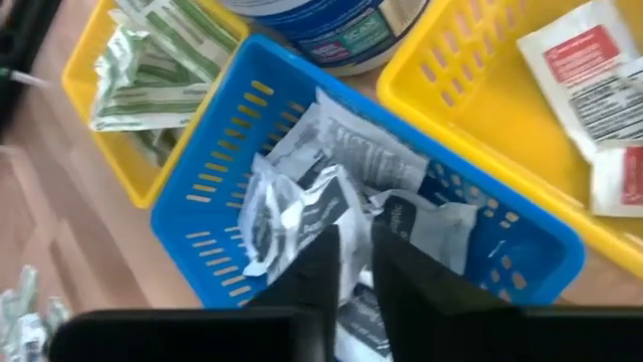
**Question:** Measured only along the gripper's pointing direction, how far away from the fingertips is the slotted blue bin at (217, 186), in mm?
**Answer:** 75mm.

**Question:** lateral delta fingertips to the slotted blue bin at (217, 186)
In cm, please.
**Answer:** 7.3cm left.

